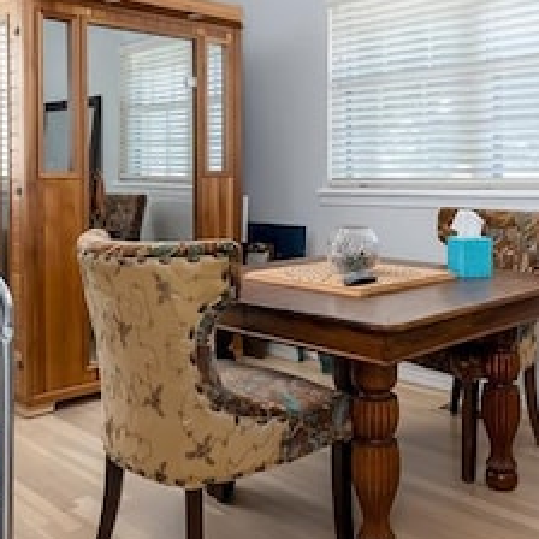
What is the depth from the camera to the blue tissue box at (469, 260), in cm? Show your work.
Opposite edges: (446, 257), (493, 257)
True size across the line of sight: about 16.8 cm
Apparent size = 493 - 446 = 47 px
Focal length: about 740 px
Distance from the camera = focal length * true size / apparent size = 740 * 16.8 / 47 = 264.5 cm
